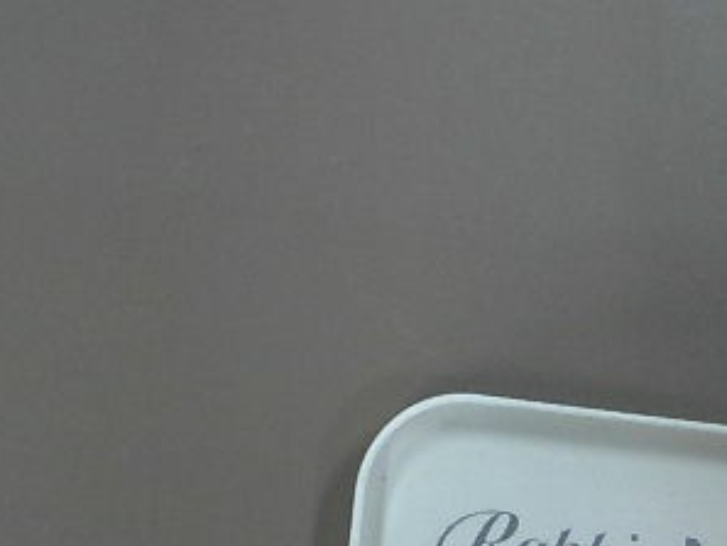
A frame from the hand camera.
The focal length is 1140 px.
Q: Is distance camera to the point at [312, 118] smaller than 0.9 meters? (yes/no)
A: yes
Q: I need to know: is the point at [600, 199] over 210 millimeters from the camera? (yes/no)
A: yes
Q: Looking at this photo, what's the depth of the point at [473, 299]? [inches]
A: 15
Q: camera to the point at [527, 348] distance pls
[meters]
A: 0.38
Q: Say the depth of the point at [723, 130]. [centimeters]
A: 40
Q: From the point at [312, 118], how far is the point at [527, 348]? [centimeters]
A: 10
